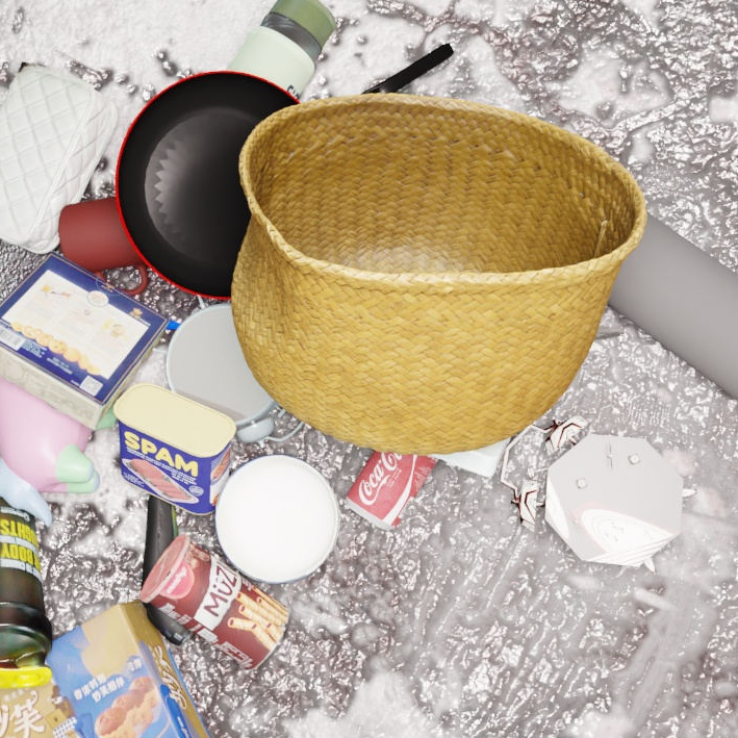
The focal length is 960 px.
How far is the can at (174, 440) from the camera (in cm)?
92.0
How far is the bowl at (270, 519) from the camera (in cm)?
89.8
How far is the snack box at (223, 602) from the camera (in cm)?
87.7
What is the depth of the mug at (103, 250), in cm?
99.8
